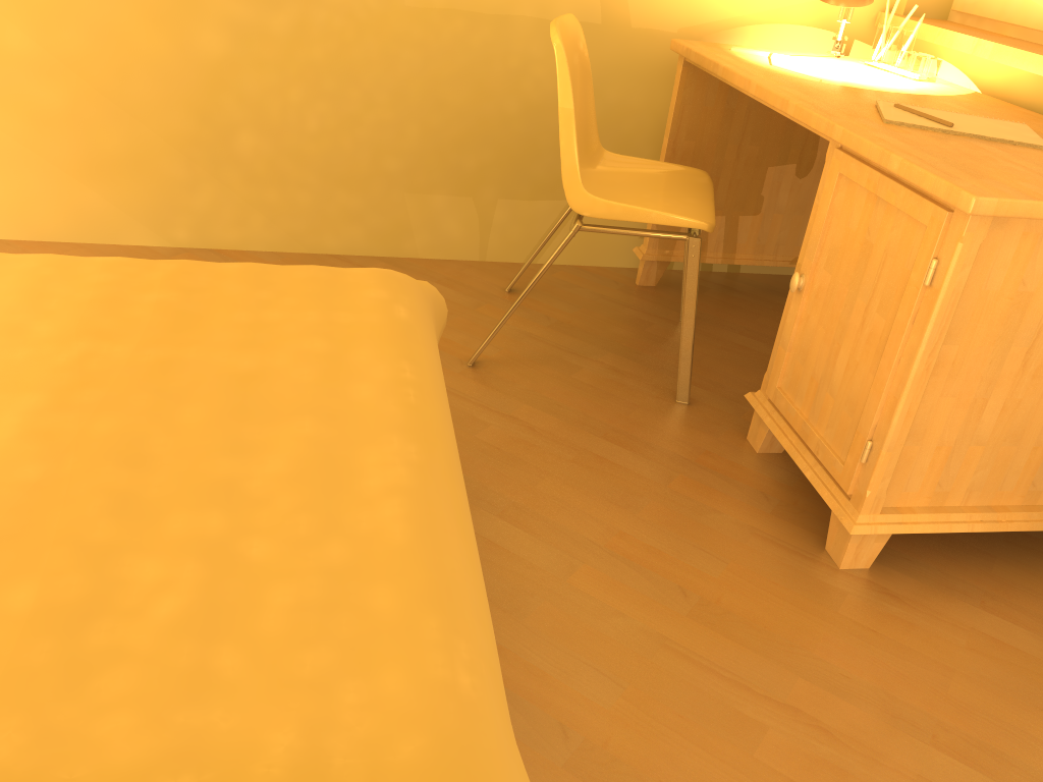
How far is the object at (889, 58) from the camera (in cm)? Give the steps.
Endpoints: (872, 61), (934, 81)
Physical size ≈ 17.3 cm
Apparent size = √((934 - 872)² + (81 - 61)²) = 65 px
Focal length ≈ 900 px
Depth = focal length × physical size / apparent size = 900 × 17.3 / 65 = 239.5 cm
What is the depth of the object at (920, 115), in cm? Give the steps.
Endpoints: (894, 104), (953, 126)
Physical size ≈ 12.6 cm
Apparent size = √((953 - 894)² + (126 - 104)²) = 63 px
Depth = focal length × physical size / apparent size = 900 × 12.6 / 63 = 180.0 cm
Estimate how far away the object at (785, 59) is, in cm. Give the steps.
Endpoints: (732, 53), (840, 62)
Physical size ≈ 28.7 cm
Apparent size = √((840 - 732)² + (62 - 53)²) = 108 px
Depth = focal length × physical size / apparent size = 900 × 28.7 / 108 = 239.2 cm
